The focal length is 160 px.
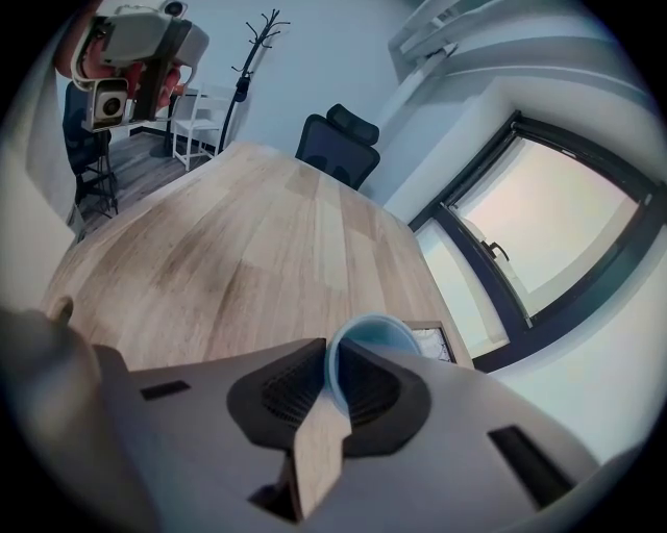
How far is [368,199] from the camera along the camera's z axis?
2.020ft

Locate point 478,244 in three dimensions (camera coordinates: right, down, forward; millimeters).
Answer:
(720, -85, 612)

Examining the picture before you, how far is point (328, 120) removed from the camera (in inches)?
29.71

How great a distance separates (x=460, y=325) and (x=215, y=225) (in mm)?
933

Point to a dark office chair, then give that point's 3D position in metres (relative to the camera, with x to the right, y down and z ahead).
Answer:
(339, 140), at (0.036, -0.742, 0.821)

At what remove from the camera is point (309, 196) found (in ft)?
1.187

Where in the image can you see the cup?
(381, 334)

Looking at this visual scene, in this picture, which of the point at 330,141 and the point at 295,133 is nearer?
the point at 330,141

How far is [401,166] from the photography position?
91.5cm

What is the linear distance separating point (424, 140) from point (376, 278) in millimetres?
1060

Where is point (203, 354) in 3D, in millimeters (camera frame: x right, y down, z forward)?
(-110, 79, 99)

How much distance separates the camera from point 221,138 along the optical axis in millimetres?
1187

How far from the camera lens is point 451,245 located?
2.541 feet

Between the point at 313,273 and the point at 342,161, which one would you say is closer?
the point at 313,273

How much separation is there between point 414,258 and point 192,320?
541 millimetres

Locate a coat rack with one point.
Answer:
(245, 71)

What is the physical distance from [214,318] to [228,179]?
0.260m

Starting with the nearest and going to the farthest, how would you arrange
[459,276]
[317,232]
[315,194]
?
[317,232] → [315,194] → [459,276]

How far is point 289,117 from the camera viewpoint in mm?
1276

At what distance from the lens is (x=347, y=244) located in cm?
31.5
